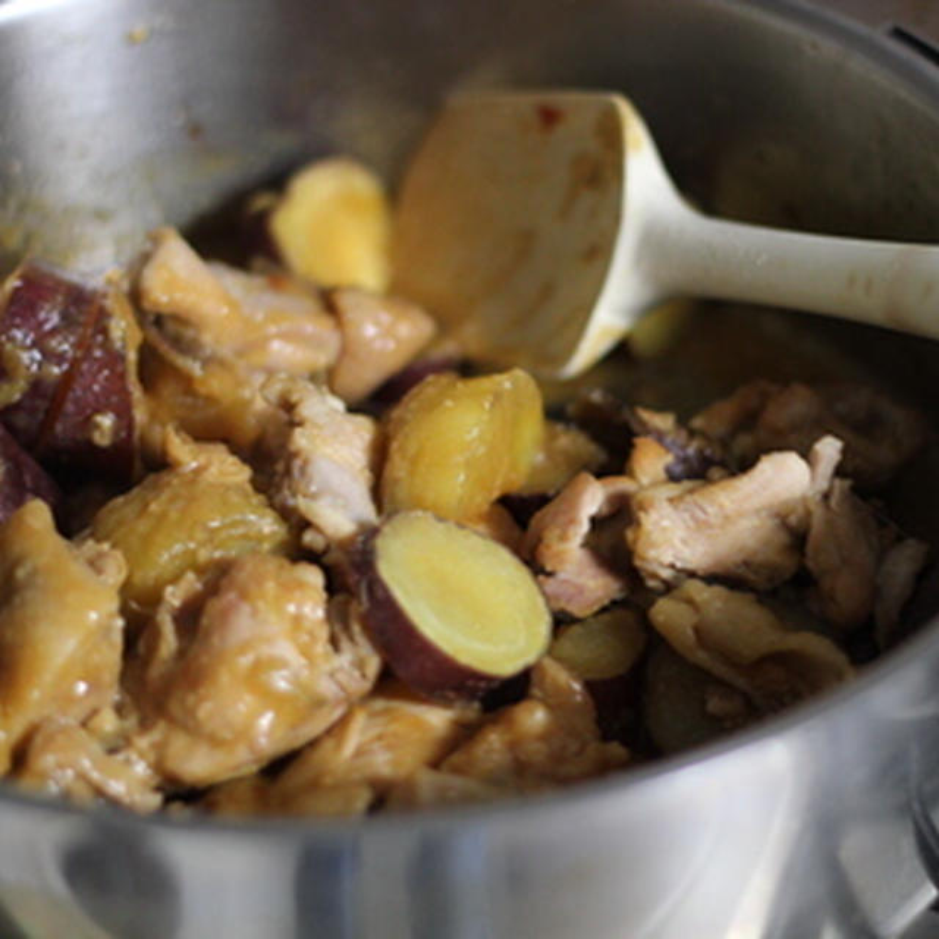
As for the spatula head and the yellow sweet potato flesh @ [187, 524], the farther away is the spatula head.
Measured in 3D, the distance from the chicken piece @ [244, 669] to the spot at [324, 354] is 0.14 meters.
Seen from the camera, the sweet potato slice @ [449, 606] lies at a depth of 0.45 meters.
From where the picture was taken, the purple sweet potato skin @ [94, 408] is about 0.51 meters away.
Straight-line distance, the yellow sweet potato flesh @ [187, 524] to the sweet potato slice @ [449, 606]: 0.06 meters.
